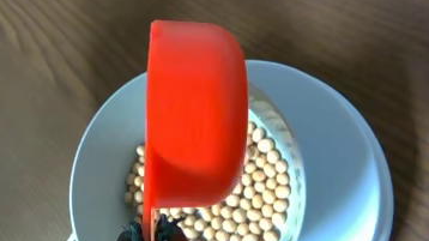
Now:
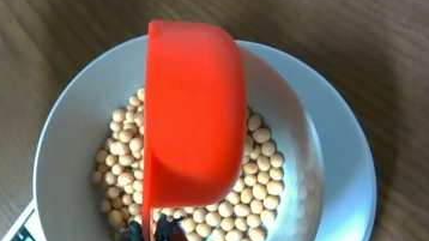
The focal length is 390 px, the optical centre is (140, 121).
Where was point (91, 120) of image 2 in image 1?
[120, 142]
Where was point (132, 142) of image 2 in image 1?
hidden
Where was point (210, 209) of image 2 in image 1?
[225, 216]
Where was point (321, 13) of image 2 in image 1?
[331, 26]
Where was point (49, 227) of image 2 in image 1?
[84, 237]
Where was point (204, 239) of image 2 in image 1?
out of view
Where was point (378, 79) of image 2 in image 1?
[391, 82]
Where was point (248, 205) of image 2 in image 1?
[259, 210]
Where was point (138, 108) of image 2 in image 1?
hidden
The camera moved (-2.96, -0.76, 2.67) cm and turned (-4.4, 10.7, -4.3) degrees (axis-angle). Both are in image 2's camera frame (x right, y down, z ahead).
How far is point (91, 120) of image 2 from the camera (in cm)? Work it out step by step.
Same point in image 1: (120, 142)
Lens distortion: small
Without the rotation = (120, 142) rotated by (4.4, -10.7, 4.3) degrees = (45, 108)
Shift in x = 45 - 91 = -46 px
Pixels from centre = 45 - 140 = -95 px
Depth = (focal length × move right - pixels from centre × move ahead) / shift = (390 × (-2.96) - (-95) × 2.67) / (-46) = (-1154.4 - (-253.65)) / (-46) = -900.75 / (-46) = 19.6 cm
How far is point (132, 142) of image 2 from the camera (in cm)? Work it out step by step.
Same point in image 1: hidden, so can't triangulate
Depth ≈ 19.9 cm
